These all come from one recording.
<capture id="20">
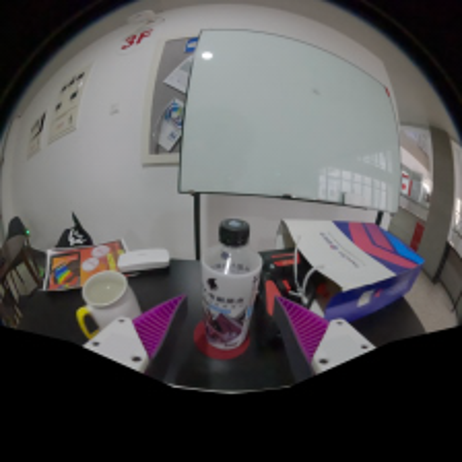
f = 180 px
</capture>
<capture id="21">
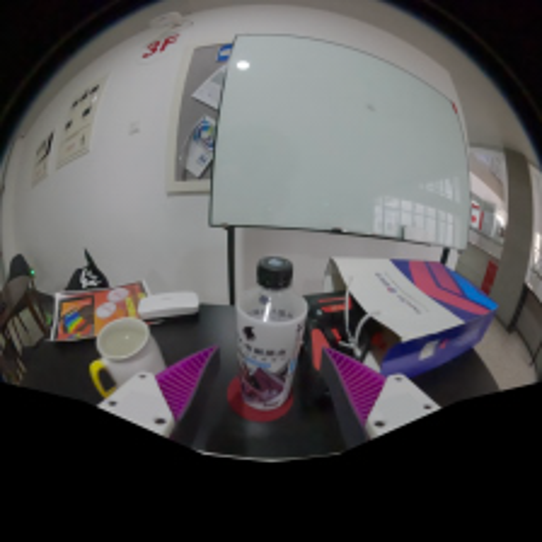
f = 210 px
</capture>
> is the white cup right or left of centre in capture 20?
left
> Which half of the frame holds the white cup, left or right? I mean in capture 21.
left
